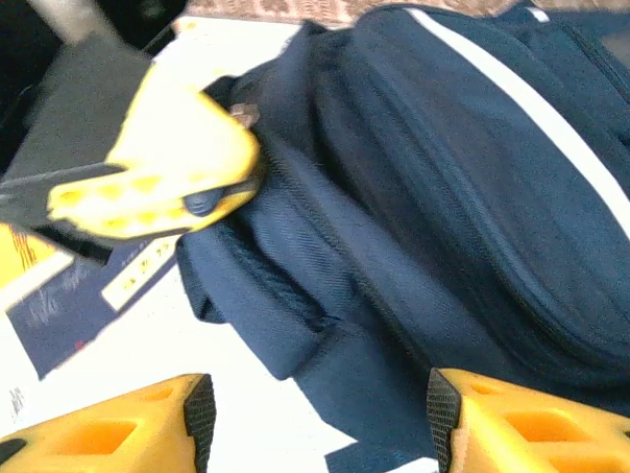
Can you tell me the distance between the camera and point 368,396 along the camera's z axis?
0.147 meters

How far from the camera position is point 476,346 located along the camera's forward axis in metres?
0.137

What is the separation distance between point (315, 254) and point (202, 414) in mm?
68

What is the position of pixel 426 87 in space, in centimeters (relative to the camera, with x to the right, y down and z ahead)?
(5.5, -7.4, 20.1)

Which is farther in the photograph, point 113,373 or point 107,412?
point 113,373

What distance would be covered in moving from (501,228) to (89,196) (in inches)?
5.86

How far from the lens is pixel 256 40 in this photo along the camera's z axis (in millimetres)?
565

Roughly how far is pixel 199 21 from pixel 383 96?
551 mm

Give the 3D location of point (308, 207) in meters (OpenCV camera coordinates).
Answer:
(-0.002, -0.010, 0.139)

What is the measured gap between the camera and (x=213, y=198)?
0.129 metres

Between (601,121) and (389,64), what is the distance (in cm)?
18.5

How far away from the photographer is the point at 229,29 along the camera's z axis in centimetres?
59.6

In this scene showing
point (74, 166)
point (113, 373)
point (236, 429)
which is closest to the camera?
point (74, 166)

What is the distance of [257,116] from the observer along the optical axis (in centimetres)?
14.5

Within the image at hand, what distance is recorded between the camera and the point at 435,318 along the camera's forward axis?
134 millimetres

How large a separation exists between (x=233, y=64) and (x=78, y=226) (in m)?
0.470

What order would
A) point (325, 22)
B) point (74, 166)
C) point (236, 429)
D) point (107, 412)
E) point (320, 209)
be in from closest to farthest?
point (107, 412), point (74, 166), point (320, 209), point (236, 429), point (325, 22)

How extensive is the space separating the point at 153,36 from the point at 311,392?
16.9 cm

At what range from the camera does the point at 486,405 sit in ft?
0.235

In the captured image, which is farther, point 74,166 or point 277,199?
point 277,199

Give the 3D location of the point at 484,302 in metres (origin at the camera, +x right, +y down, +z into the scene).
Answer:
(0.069, 0.027, 0.165)

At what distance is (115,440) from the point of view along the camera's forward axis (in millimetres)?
72

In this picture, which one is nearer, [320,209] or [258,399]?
[320,209]
